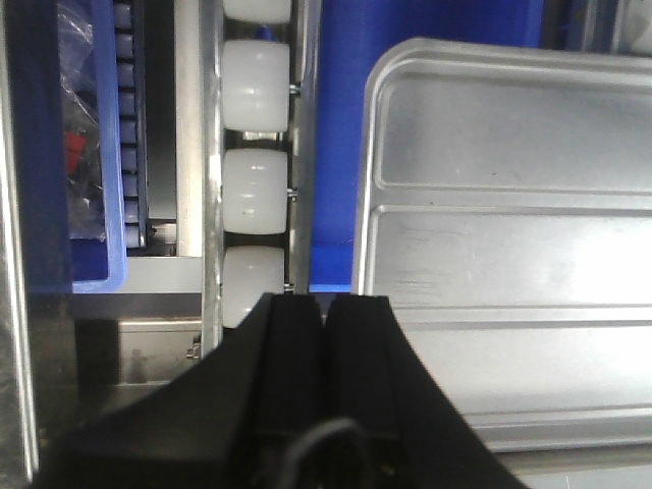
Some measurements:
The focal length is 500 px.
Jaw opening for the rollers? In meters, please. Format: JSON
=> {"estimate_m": 0.022}
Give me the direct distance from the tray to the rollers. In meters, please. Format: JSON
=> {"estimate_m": 0.094}
